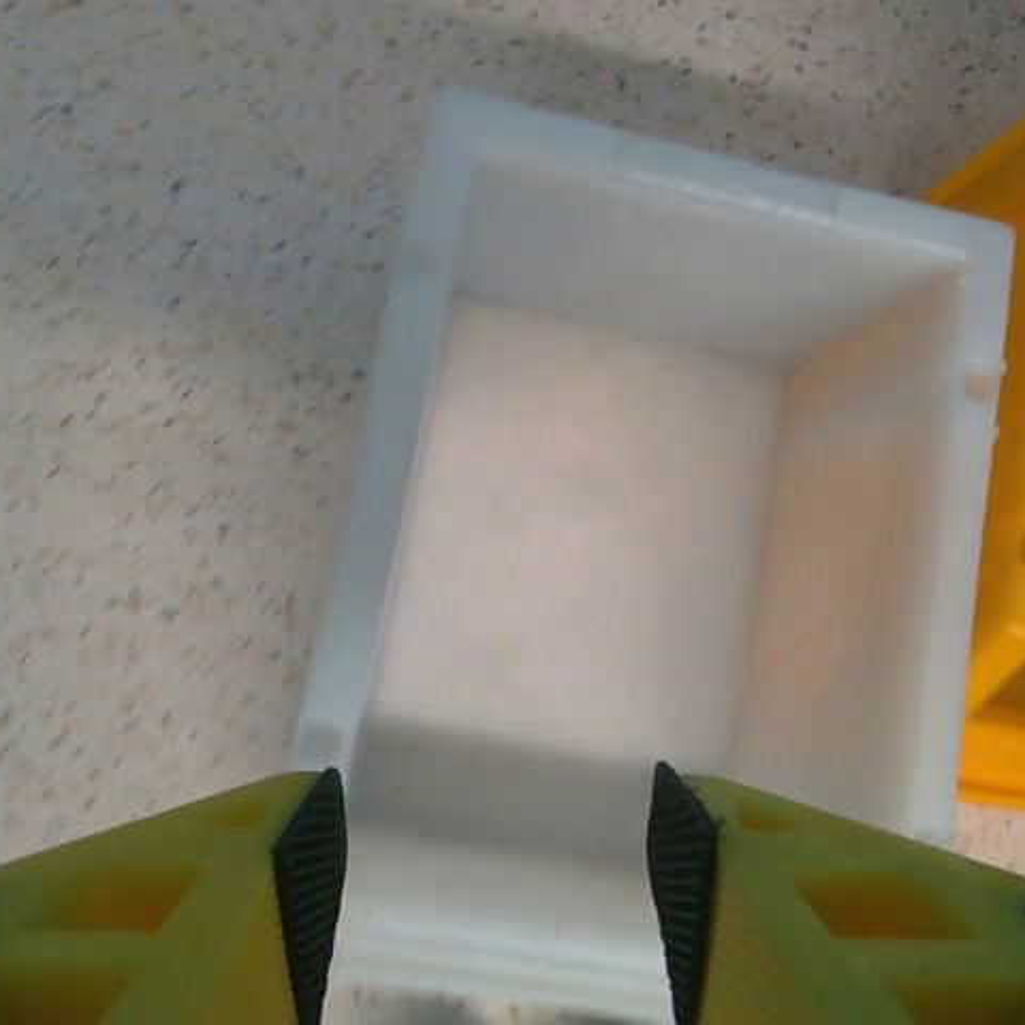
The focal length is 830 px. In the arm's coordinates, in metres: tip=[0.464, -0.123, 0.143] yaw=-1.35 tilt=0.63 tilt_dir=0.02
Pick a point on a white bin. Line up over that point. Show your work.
White bin: at (584, 524)
Where the gripper would land: (429, 711)
Error right in the picture ≈ 0.042 m
Error up in the picture ≈ 0.050 m
Picture right, in the arm's axes = (cos(yaw), sin(yaw)) = (cos(-1.35), sin(-1.35)) = (0.219, -0.976)
Picture up, in the arm's axes = (-sin(yaw), cos(yaw)) = (0.976, 0.219)
Move = error right × picture right + error up × picture up = 0.042 × (0.219, -0.976) + 0.050 × (0.976, 0.219) = (0.058, -0.030) m
Goal = tip + move = (0.464, -0.123) + (0.058, -0.030) = (0.522, -0.153) m
Length of the move = √(0.058² + (-0.030)²) = 0.065 m
Already lined up (within 0.02 m)? 0.065 ≥ 0.02, so no
